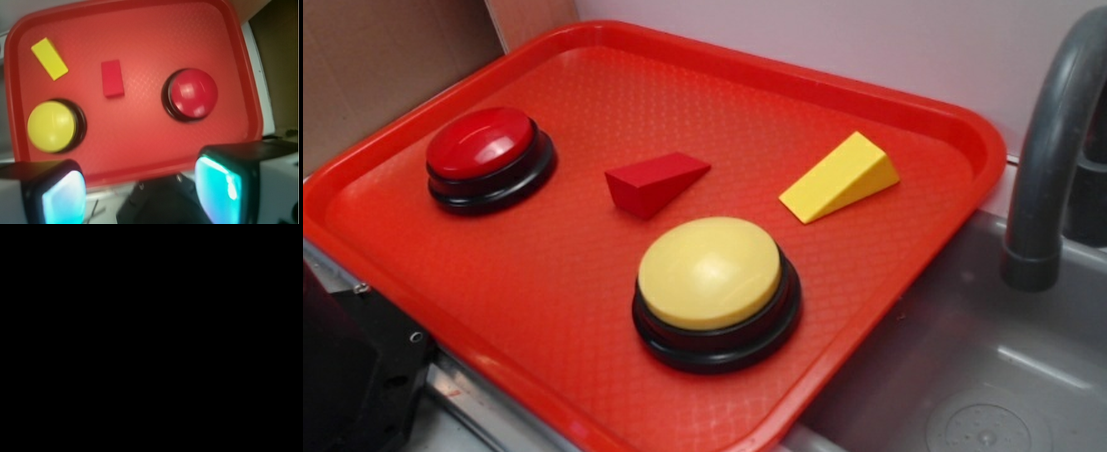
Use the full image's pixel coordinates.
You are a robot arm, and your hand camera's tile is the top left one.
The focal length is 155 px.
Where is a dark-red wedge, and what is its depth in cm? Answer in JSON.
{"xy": [112, 78], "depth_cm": 22.8}
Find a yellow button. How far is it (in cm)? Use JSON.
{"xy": [51, 126], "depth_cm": 21.0}
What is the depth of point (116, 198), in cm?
24.8
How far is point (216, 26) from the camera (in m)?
0.27
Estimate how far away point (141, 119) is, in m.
0.25
